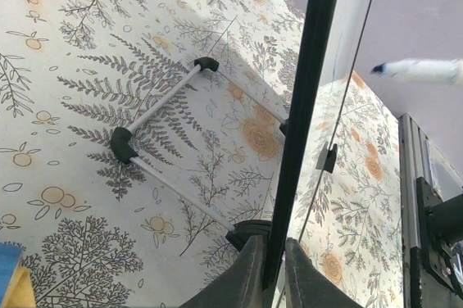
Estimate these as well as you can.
Operator: In which direction and by how much should the end effector translate sideways to align with the marker at pixel 456,72? (Unit: millimeters) A rough figure will do.
Robot: 69 millimetres to the right
Operator: What is the remaining forward travel for the fingers to reach the marker at pixel 456,72? (Unit: millimeters) A rough figure will do.
Robot: 41 millimetres
